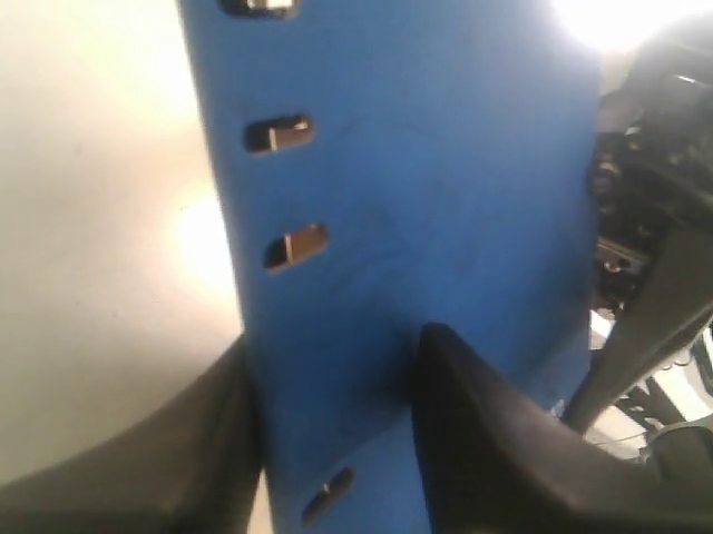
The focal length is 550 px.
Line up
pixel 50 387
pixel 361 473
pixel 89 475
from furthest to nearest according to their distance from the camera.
pixel 50 387 > pixel 361 473 > pixel 89 475

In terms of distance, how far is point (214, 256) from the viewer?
0.29 m

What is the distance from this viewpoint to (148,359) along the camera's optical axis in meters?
0.22

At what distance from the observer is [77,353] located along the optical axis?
20.1cm

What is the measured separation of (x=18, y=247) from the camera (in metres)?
0.20

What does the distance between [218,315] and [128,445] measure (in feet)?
0.67

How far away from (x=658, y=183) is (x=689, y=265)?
0.03m

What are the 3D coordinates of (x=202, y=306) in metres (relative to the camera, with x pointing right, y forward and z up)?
(-0.073, 0.263, -0.031)

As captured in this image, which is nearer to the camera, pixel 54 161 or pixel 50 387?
pixel 50 387

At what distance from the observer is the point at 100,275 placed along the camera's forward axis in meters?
0.23

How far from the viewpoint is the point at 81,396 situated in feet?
0.64

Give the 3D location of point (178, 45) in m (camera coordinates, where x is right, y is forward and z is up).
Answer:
(-0.112, 0.353, 0.126)

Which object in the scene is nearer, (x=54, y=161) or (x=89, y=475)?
(x=89, y=475)

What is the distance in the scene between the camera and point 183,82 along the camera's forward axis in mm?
337

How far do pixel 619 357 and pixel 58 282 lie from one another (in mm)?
210

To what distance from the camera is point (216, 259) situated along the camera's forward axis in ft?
0.94

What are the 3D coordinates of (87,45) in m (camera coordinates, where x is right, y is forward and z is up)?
(-0.137, 0.284, 0.101)

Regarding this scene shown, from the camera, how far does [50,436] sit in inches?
7.08

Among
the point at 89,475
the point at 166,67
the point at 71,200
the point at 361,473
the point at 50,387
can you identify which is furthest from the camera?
the point at 166,67

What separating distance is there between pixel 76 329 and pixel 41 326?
0.01m

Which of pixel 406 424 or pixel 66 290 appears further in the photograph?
pixel 66 290

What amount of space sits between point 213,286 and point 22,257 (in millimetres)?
91

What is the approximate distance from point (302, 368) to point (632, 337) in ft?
0.51
